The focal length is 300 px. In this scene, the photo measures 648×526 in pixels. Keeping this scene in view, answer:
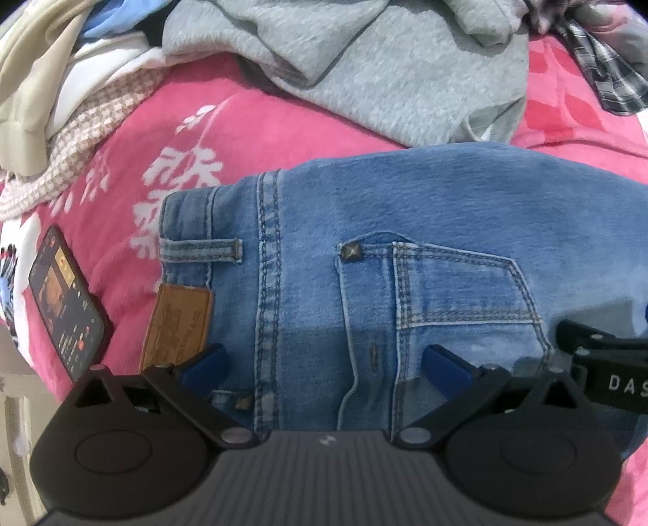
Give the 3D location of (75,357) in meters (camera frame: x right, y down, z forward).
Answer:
(-0.210, 0.066, 0.185)

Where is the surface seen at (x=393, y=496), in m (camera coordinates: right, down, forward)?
(0.012, 0.039, 0.044)

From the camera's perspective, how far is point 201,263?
152 mm

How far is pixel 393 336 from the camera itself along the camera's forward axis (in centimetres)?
13.7

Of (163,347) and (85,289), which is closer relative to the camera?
(163,347)

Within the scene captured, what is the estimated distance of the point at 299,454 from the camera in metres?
0.056

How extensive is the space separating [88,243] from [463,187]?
0.937ft

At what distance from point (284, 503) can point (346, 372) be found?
9.7 centimetres

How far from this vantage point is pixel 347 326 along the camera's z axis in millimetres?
141

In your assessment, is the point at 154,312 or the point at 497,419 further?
the point at 154,312

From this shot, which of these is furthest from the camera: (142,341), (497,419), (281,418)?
(142,341)

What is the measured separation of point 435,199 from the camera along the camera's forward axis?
14.5cm

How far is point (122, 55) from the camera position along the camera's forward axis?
189 millimetres

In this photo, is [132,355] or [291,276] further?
[132,355]

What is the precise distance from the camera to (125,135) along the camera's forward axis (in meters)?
0.229

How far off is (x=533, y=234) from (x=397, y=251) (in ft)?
0.270

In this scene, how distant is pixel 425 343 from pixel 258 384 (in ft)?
0.270

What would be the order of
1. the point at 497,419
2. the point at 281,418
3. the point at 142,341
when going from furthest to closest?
the point at 142,341 → the point at 281,418 → the point at 497,419

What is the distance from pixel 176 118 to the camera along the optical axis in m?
0.221

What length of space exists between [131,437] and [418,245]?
13.8 centimetres

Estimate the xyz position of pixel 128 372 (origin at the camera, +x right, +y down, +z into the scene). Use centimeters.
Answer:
(-14.1, 6.7, 17.7)

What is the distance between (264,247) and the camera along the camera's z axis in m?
0.149

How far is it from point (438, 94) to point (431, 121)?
33 mm
